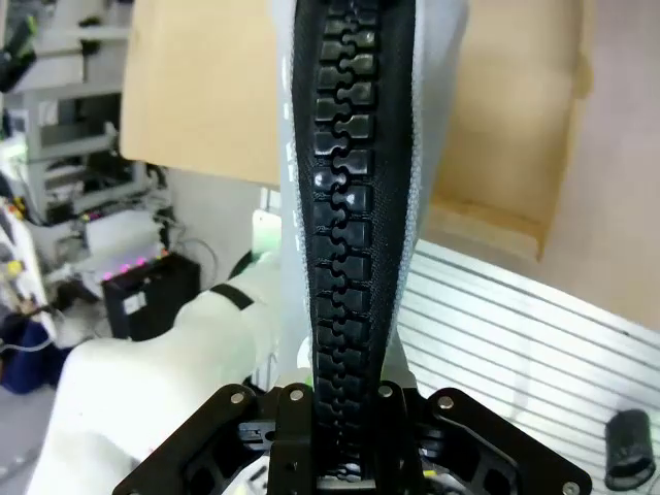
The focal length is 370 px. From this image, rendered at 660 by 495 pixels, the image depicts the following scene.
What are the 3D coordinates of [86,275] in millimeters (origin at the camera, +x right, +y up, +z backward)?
(-1392, -120, -1831)

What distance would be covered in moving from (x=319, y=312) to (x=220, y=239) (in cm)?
186.8

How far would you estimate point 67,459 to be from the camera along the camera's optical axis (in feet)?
0.824

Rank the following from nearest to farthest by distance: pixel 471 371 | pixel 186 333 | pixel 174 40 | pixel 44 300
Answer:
pixel 174 40
pixel 186 333
pixel 471 371
pixel 44 300

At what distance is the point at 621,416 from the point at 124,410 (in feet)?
2.075

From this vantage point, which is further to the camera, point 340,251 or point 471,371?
point 471,371

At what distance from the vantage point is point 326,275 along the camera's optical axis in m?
0.082

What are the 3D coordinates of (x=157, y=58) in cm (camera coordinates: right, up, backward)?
(-15.8, 17.9, -28.5)

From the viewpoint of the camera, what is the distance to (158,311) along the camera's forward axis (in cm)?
178.2

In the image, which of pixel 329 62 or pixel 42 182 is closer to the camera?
pixel 329 62

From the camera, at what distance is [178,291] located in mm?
1878

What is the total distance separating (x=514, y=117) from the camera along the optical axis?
261mm

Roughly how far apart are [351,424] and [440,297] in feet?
1.436

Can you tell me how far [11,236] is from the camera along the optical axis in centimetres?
156.0

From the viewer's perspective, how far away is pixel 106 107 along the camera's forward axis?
1.752 metres

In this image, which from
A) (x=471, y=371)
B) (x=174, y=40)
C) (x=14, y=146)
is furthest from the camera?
(x=14, y=146)

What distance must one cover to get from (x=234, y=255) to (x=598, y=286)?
5.690 ft

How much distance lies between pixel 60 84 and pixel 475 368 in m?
2.932

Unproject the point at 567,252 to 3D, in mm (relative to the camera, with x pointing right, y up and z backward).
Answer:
(201, 2, -274)

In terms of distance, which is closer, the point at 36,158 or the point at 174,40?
the point at 174,40

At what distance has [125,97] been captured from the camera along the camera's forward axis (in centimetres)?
31.0

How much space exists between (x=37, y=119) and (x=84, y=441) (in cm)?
158.4

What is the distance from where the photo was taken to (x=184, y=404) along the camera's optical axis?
0.292 metres
